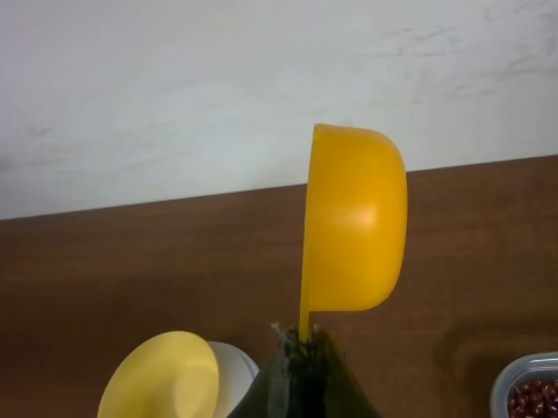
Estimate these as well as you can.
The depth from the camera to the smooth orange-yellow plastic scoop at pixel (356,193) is 4 inches.
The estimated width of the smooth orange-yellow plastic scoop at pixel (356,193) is 1 inch.
